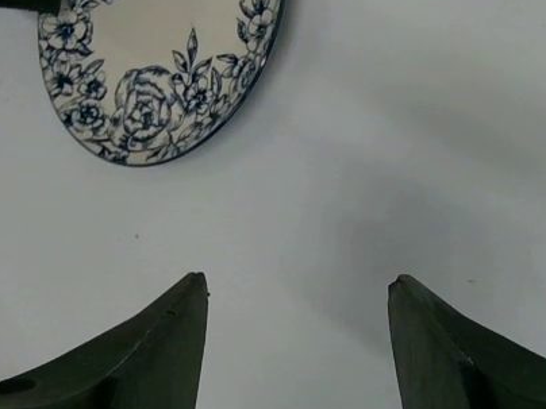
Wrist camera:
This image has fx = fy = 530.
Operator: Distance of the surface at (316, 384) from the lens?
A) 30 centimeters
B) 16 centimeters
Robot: A
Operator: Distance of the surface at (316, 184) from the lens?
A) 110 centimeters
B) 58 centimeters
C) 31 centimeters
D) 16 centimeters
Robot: C
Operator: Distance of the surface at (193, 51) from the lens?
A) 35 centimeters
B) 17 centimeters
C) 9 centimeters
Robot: A
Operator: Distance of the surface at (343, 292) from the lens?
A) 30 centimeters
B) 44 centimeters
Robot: A
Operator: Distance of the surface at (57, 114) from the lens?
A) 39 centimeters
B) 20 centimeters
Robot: A
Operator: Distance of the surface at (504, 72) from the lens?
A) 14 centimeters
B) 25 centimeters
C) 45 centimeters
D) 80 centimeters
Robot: B
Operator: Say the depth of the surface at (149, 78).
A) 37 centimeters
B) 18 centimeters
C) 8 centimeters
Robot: A
